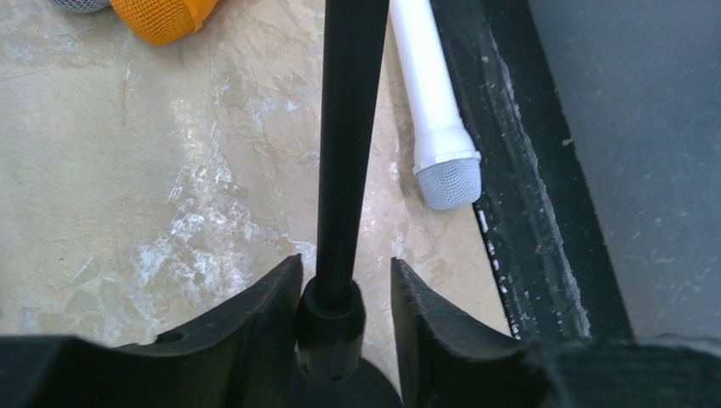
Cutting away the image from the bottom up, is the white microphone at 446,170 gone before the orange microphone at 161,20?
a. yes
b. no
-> a
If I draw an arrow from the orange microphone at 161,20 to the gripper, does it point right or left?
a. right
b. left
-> a
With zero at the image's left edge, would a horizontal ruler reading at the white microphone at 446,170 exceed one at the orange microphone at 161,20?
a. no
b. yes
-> b
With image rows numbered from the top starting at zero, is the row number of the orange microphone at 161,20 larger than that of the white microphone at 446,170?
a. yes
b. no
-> b
